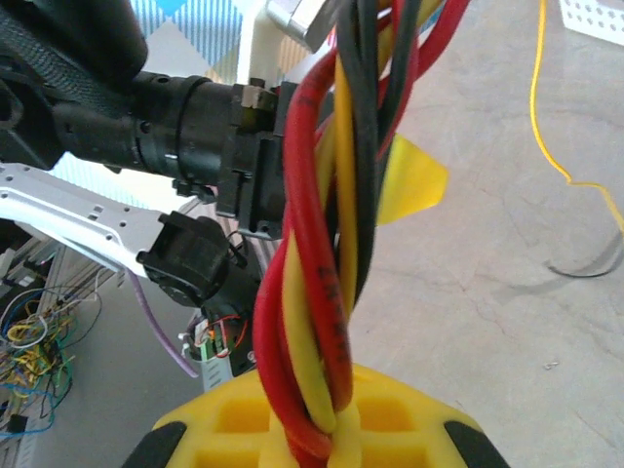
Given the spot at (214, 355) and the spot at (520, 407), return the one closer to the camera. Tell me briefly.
The closer one is the spot at (520, 407).

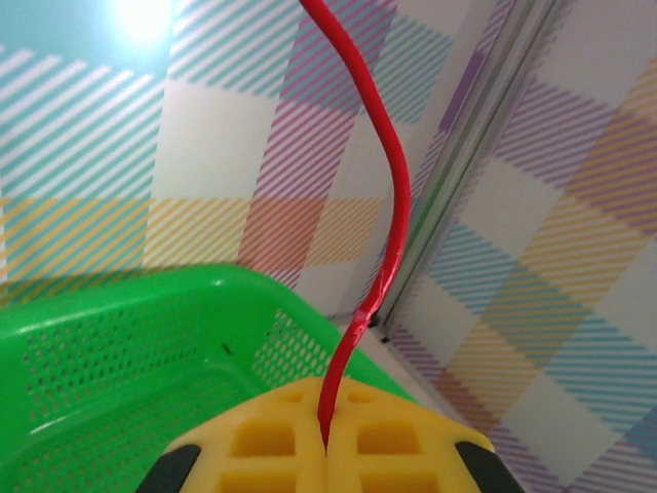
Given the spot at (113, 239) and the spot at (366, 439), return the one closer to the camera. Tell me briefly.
The closer one is the spot at (366, 439).

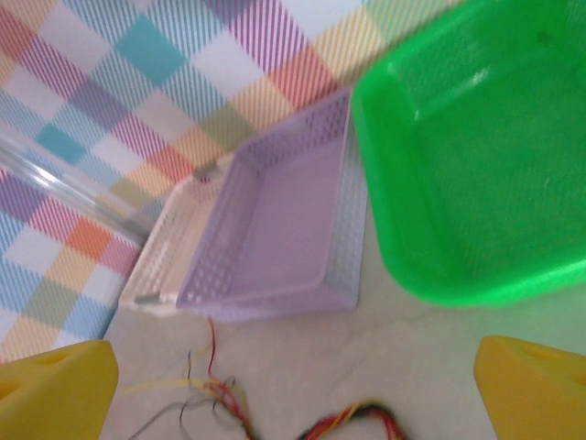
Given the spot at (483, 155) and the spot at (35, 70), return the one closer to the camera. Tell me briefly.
The closer one is the spot at (483, 155).

